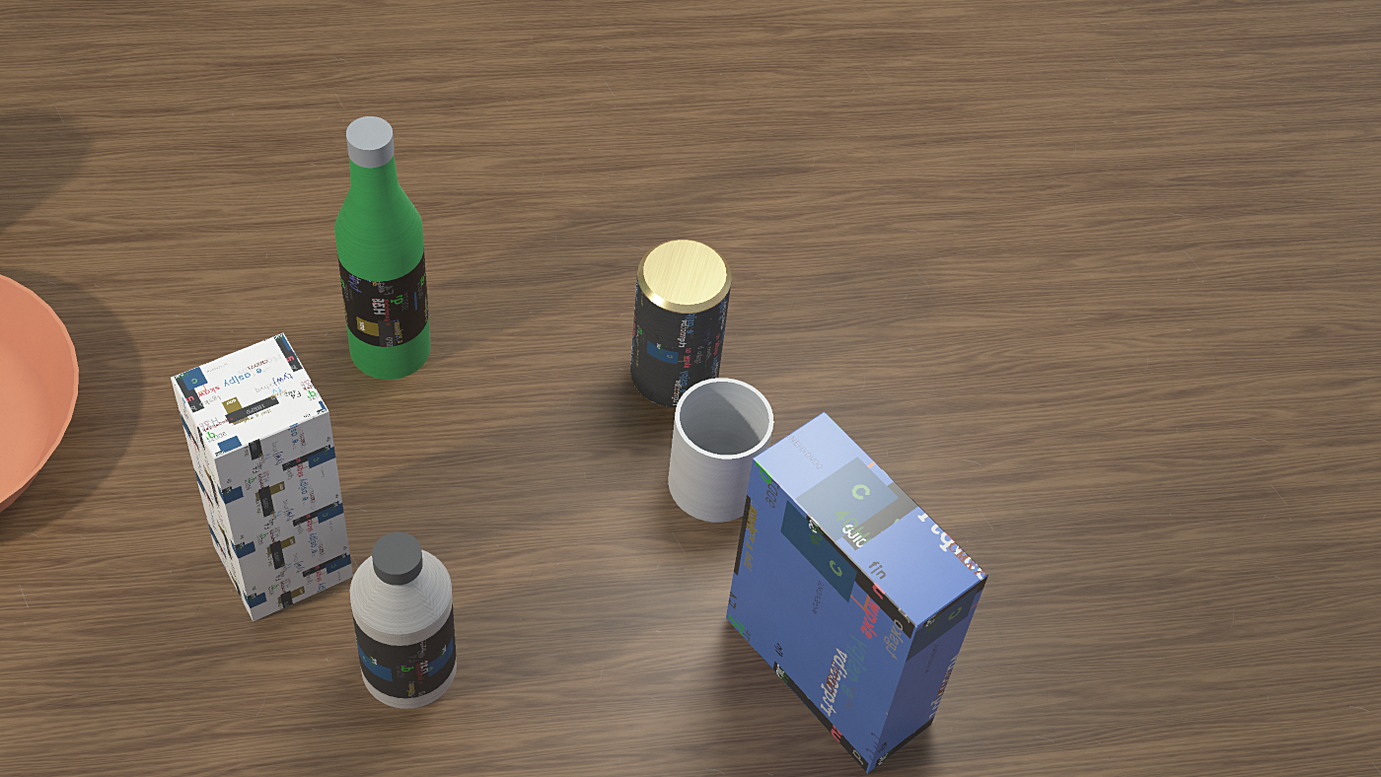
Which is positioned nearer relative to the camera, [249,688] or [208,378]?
[208,378]

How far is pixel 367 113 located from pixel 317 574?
17.67 inches

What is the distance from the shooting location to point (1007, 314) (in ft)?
4.90

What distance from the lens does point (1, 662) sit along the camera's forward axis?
4.140 ft

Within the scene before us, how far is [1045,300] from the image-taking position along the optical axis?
1.50 meters

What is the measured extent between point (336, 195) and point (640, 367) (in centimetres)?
30.5

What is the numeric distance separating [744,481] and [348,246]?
0.32 m

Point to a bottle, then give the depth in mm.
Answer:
(381, 259), 1305 mm

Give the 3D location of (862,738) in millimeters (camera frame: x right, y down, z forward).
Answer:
(111, 225, 1234)

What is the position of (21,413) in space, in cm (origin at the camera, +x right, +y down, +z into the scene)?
(-47.8, 1.8, 137.2)

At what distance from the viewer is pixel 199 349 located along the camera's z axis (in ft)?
4.66

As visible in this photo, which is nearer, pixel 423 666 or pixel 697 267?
pixel 423 666

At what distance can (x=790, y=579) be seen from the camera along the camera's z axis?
1.20 metres

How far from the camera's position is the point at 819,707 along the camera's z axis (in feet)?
4.15

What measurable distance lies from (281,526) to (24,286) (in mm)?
319

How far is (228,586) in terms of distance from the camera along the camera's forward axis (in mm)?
1306

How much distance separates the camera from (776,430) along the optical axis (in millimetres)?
1413

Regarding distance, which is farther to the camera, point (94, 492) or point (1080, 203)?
point (1080, 203)
